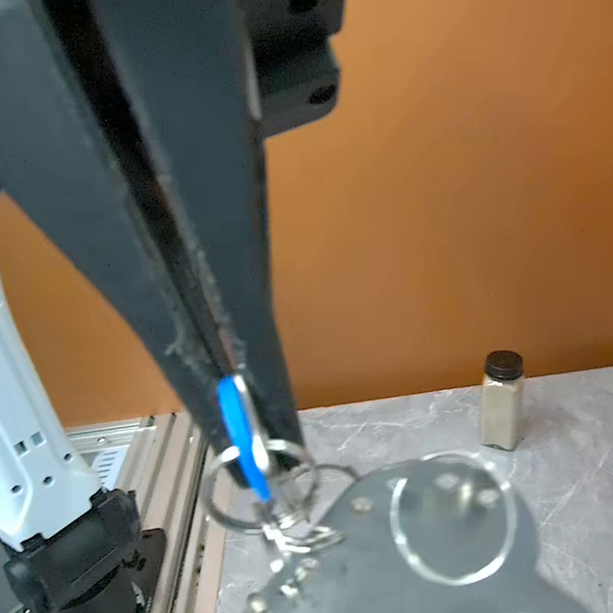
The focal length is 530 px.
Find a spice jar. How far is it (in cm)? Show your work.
Pixel: (503, 401)
Edges: (499, 449), (504, 350)
Apparent size = √((504 - 499)² + (449 - 350)²) = 99 px
True size ≈ 11.3 cm
Depth = focal length · true size / apparent size = 530 · 11.3 / 99 = 60.5 cm
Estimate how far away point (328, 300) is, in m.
0.69
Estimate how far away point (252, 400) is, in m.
0.09
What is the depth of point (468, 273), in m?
0.70
